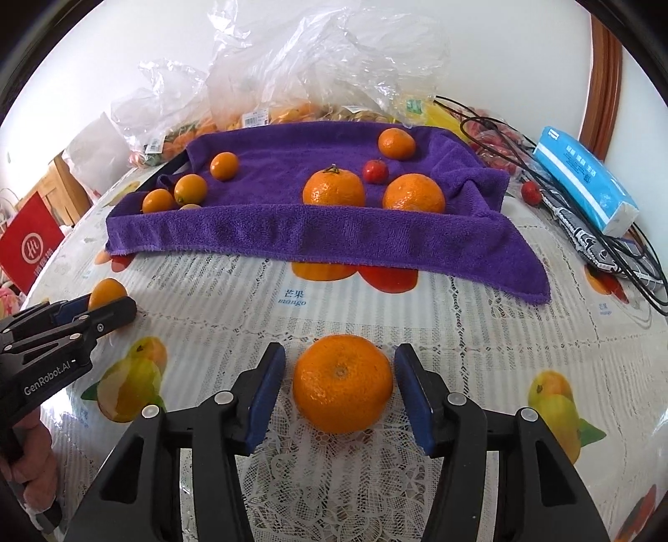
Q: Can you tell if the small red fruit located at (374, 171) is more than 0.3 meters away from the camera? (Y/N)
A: N
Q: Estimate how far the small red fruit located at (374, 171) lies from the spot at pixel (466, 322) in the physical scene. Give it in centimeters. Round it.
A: It comes to 15 centimeters.
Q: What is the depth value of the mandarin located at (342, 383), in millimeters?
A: 86 millimeters from the camera.
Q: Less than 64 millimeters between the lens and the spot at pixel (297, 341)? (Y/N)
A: N
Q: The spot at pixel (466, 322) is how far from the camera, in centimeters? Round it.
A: About 13 centimeters.
